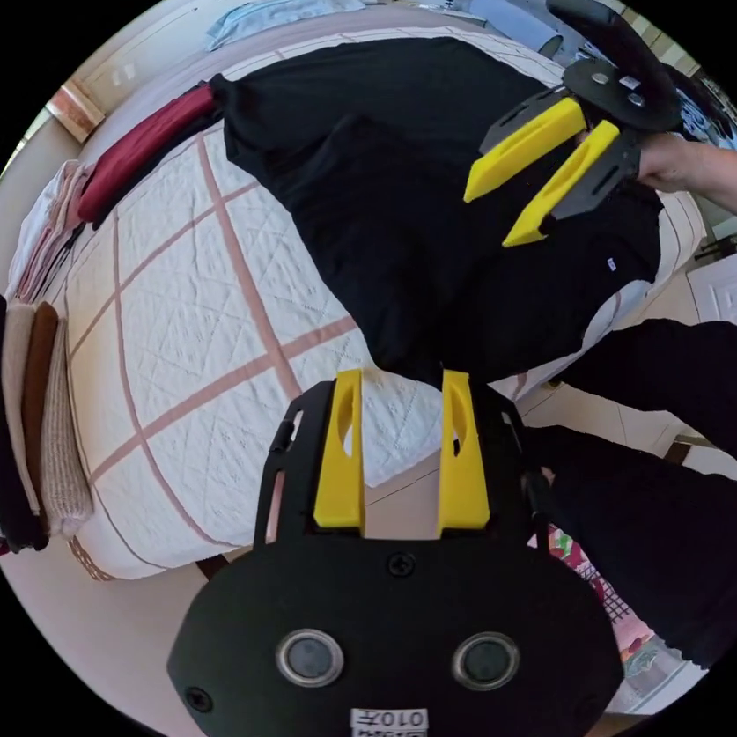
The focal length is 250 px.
Query: What's the depth of pixel (311,464) in this frame in inches? No need to be exact. Answer in JSON.
Result: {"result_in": 3}
Query: So how far away from us is pixel (510,277) in this picture in inches? No need to be exact. Answer in JSON.
Result: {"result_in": 8}
Query: From the viewpoint of this shot, is pixel (402,246) under 4 in away? Answer in JSON.
Result: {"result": false}
